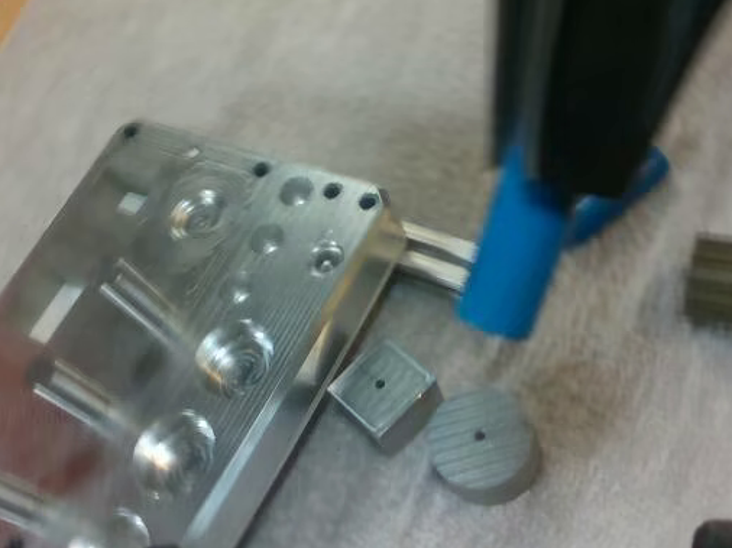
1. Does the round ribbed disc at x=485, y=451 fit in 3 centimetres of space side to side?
No
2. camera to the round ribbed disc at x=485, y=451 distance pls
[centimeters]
39.8 centimetres
